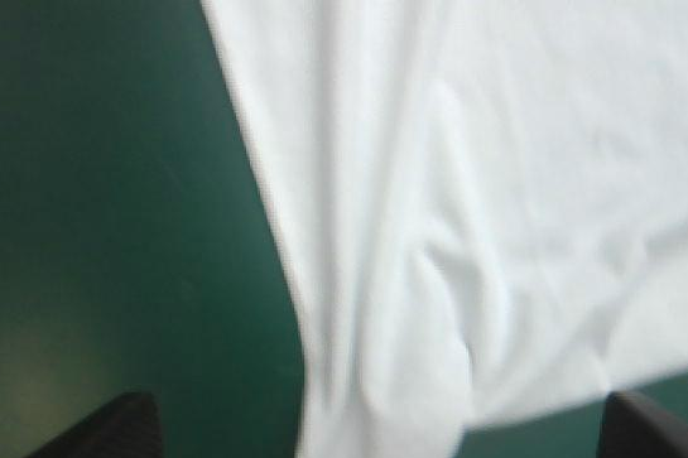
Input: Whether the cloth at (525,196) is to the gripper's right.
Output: yep
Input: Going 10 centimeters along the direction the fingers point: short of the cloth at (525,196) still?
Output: yep
